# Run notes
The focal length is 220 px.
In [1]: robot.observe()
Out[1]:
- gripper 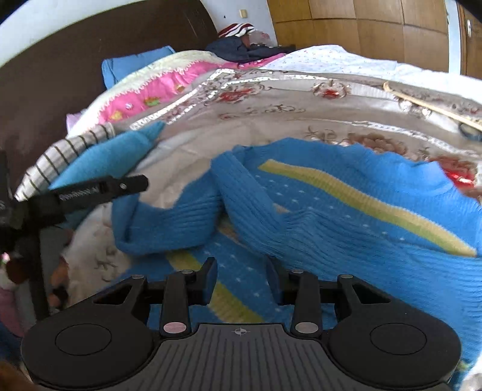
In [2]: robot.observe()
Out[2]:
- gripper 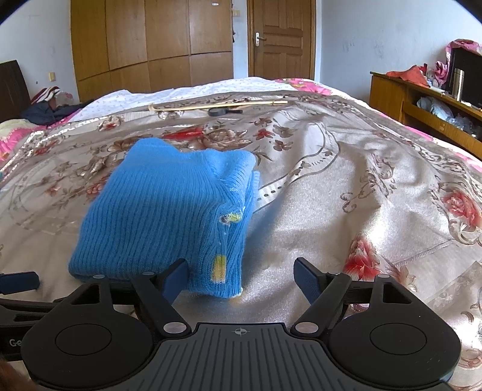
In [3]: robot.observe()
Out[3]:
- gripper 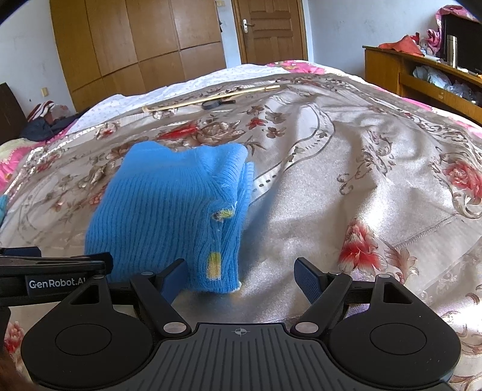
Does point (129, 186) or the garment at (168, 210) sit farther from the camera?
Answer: point (129, 186)
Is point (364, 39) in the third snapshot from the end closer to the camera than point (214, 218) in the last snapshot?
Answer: no
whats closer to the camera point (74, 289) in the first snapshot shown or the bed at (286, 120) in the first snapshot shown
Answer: point (74, 289) in the first snapshot shown
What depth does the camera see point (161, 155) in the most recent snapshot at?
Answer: 307 mm
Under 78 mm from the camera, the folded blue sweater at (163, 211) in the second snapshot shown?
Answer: no
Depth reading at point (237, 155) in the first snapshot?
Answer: 295 mm
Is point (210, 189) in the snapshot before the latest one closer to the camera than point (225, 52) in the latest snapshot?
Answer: yes
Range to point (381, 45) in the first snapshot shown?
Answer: 1218 mm
